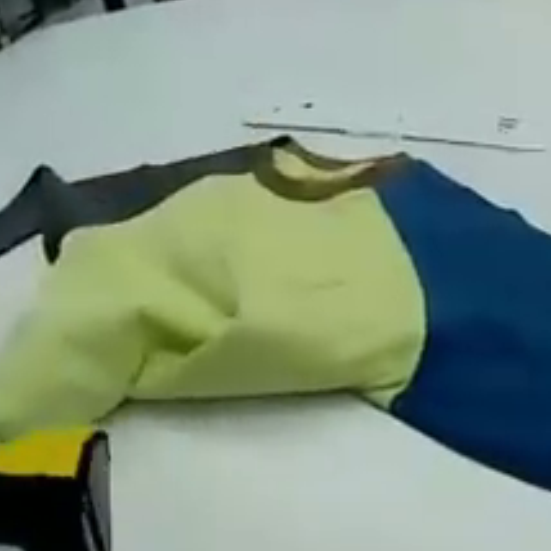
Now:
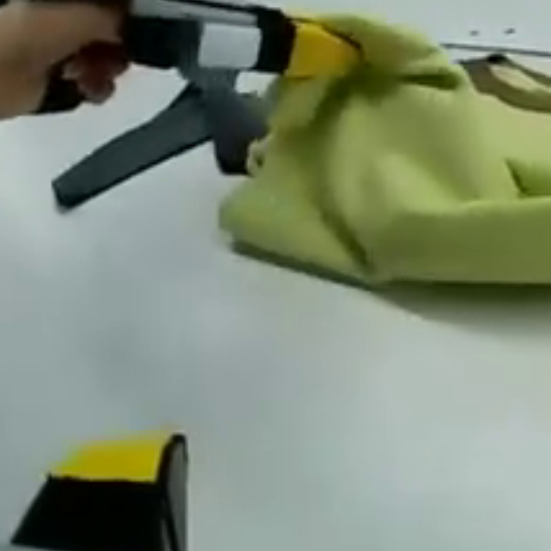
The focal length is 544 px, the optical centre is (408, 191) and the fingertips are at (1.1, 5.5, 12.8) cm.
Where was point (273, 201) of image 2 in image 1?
[49, 313]
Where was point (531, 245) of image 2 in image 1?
[235, 357]
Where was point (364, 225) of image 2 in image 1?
[99, 345]
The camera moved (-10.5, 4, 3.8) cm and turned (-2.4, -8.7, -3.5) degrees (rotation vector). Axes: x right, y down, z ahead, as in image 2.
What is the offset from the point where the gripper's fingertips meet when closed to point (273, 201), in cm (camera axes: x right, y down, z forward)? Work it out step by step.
In image 1: (49, 313)
Lens distortion: too large to triangulate
Depth by eye ≈ 29.0 cm
Right of the camera ≈ -7.4 cm
Down from the camera ≈ 0.5 cm
From the fingertips = (right, down, depth) - fingertips = (-7.4, 0.5, 29.0) - (1.1, 5.5, 12.8) = (-8.5, -5.0, 16.2) cm
Between the fingers? no
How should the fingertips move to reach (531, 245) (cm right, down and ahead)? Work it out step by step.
In image 1: (235, 357)
Lens distortion: too large to triangulate
Depth by eye ≈ 21.1 cm
Right of the camera ≈ 4.9 cm
Down from the camera ≈ 2.2 cm
From the fingertips = (right, down, depth) - fingertips = (4.9, 2.2, 21.1) - (1.1, 5.5, 12.8) = (3.8, -3.3, 8.3) cm
Between the fingers? no
